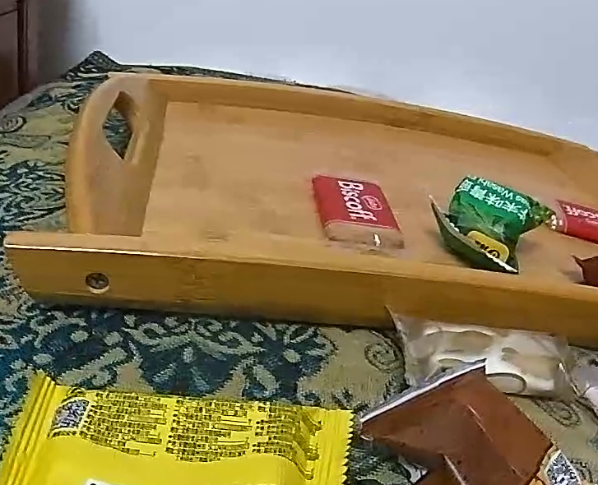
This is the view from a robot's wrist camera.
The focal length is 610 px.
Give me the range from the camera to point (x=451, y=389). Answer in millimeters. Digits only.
174

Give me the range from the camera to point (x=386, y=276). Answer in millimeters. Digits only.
206

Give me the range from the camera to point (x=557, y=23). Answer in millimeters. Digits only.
607

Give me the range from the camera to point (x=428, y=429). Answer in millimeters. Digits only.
160

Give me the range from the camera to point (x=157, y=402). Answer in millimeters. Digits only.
154

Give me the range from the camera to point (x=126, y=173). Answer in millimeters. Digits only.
260

